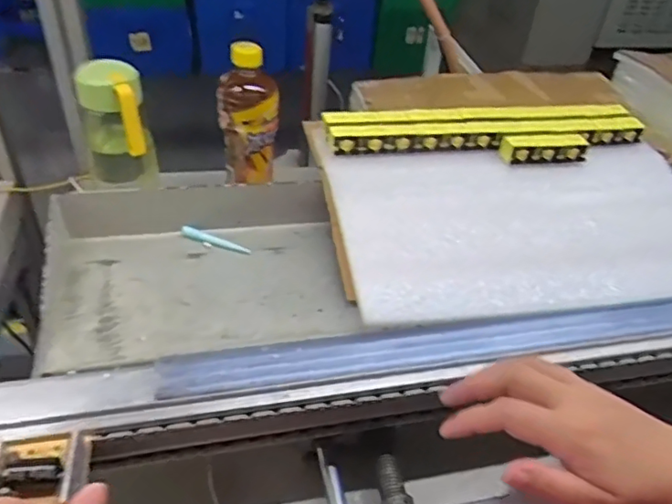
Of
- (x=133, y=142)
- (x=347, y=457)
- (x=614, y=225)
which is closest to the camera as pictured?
(x=347, y=457)

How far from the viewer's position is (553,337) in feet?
1.547

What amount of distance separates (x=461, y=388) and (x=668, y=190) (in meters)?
0.387

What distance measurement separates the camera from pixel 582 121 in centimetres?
61.9

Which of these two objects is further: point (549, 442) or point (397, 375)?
point (397, 375)

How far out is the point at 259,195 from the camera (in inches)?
21.65

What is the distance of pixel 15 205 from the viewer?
828 mm

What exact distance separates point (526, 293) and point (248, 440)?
260 millimetres

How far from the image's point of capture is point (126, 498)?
46.4 cm

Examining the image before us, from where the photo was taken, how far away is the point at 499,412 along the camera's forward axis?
1.129ft

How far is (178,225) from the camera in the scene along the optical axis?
55.2 centimetres

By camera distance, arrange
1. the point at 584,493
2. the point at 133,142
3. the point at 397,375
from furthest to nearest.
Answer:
the point at 133,142 → the point at 397,375 → the point at 584,493

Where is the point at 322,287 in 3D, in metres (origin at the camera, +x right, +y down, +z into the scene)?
(-0.011, 0.031, 0.507)

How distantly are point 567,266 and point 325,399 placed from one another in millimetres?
257

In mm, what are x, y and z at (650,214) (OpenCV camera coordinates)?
(318, -38, 568)

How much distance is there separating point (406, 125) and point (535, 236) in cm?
17.4

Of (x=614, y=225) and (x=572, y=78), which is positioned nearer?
(x=614, y=225)

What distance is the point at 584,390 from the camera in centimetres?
35.7

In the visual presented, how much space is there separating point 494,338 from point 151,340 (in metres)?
0.271

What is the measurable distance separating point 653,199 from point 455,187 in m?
0.218

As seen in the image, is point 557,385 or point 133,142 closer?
point 557,385

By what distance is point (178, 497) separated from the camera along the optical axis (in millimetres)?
470

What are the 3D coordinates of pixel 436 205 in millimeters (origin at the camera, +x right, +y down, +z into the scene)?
(94, -43, 536)
